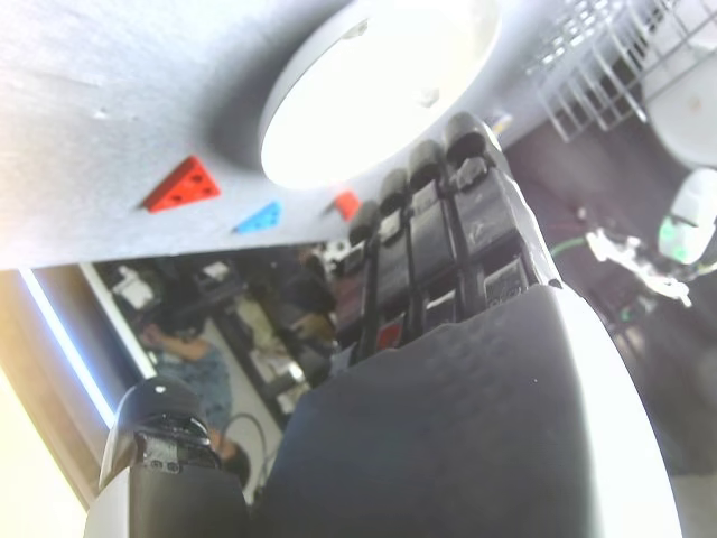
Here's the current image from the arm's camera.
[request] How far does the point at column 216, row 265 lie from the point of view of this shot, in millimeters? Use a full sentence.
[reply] The distance between the lens and the point at column 216, row 265 is 1376 millimeters.
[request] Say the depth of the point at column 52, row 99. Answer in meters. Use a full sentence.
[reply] From where the picture was taken, the point at column 52, row 99 is about 0.145 meters away.
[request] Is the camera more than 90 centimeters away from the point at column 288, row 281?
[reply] Yes
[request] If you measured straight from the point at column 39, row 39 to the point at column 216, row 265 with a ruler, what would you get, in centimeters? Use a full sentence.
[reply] The point at column 216, row 265 lies at a distance from the point at column 39, row 39 of about 134.9 centimeters.
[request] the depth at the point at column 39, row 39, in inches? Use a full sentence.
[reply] From the viewpoint of this photo, the point at column 39, row 39 is 4.8 inches away.
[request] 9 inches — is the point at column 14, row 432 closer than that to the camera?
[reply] No
